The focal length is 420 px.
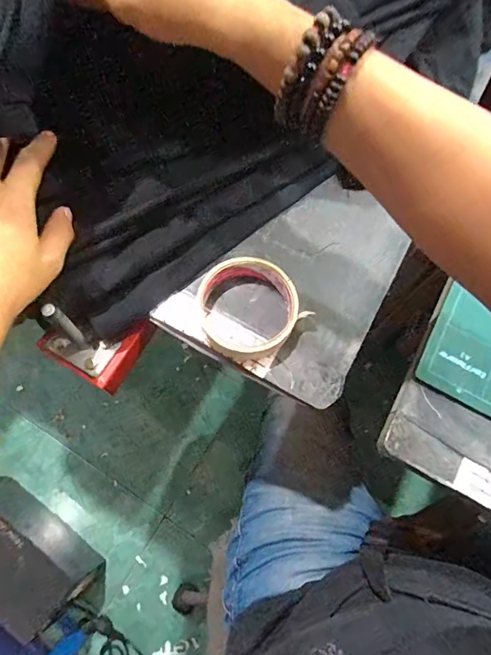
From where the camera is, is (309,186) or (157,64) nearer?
(157,64)

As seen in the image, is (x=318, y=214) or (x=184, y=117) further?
(x=318, y=214)

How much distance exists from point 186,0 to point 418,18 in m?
0.253

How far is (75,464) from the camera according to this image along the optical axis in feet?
3.814

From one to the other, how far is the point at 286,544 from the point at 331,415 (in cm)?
17.6

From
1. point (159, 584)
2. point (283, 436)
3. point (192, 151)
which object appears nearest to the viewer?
point (192, 151)

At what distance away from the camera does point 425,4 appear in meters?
0.374

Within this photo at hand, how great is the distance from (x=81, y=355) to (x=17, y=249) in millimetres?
124

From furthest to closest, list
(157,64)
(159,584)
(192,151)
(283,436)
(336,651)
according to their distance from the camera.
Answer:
(159,584) > (283,436) > (192,151) > (157,64) > (336,651)

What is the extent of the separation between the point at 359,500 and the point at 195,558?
2.399ft

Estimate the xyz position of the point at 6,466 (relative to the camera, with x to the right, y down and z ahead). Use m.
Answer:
(-0.648, 0.375, 1.144)

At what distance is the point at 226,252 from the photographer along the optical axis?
0.417 metres

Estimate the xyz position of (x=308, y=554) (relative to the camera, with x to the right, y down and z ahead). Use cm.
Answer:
(7.3, 26.4, 49.1)

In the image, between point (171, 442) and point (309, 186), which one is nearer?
point (309, 186)

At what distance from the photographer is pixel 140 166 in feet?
1.211

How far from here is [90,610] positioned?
1043 mm

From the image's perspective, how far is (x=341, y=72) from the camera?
22.3cm

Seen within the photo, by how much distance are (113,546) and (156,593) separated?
0.530 feet

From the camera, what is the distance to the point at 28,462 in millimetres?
1150

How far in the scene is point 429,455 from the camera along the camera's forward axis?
13.75 inches

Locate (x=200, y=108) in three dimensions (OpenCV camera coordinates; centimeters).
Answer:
(-4.0, -19.1, 36.9)

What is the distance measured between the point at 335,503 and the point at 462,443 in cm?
23.3

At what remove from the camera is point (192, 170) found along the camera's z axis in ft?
1.269
